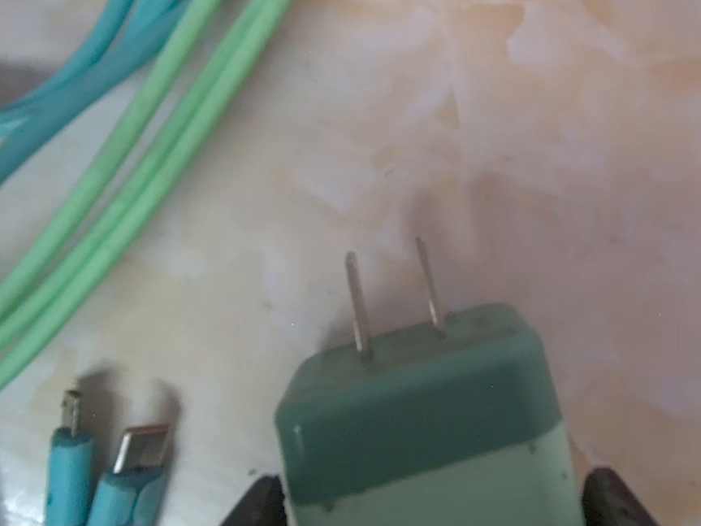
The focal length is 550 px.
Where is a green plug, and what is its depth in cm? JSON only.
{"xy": [418, 419], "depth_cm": 7.7}
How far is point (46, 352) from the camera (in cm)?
9.9
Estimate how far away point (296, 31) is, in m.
0.103
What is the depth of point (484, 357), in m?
0.079
